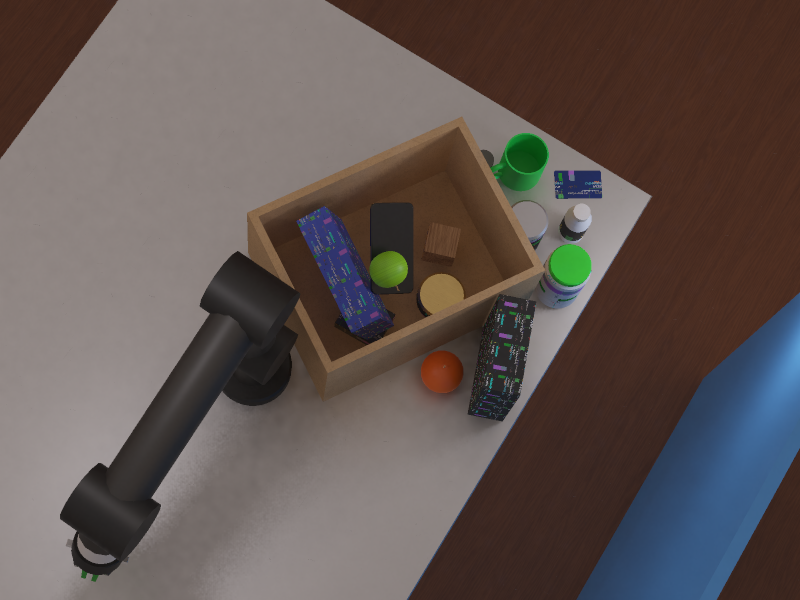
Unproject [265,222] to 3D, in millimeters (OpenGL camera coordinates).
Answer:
(-225, 129, -2815)

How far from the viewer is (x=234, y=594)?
2815mm

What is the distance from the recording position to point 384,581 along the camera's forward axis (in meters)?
2.841

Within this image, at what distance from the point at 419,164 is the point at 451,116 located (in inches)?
7.32

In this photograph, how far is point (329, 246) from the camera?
9.172 ft

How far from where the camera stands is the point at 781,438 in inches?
94.46

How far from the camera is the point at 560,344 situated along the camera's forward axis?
2.977 meters

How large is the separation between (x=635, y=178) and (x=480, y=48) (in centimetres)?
47.4

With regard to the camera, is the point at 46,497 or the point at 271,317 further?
the point at 46,497

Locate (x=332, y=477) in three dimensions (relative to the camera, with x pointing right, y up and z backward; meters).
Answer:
(-0.115, -0.303, -2.881)

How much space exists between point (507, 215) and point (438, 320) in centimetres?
21.7

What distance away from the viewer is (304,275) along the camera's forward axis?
9.746 ft

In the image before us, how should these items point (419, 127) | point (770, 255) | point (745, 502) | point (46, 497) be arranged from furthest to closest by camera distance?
point (770, 255) → point (419, 127) → point (46, 497) → point (745, 502)

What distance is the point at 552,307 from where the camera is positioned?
2.985m

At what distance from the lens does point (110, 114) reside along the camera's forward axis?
3026 millimetres

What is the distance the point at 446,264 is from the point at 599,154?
1025mm

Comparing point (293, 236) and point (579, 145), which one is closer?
point (293, 236)
